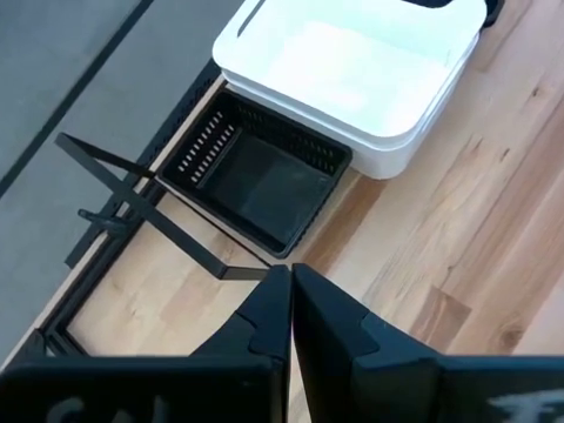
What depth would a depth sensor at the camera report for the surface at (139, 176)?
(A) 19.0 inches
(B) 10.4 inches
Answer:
A
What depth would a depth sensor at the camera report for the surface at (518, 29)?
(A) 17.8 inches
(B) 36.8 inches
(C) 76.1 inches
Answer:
A
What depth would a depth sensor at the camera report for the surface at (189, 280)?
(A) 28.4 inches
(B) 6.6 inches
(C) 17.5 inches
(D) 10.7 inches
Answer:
C
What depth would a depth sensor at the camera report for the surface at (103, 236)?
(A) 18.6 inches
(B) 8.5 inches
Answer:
A
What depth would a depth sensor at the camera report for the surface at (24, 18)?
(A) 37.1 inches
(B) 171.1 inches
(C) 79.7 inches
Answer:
C
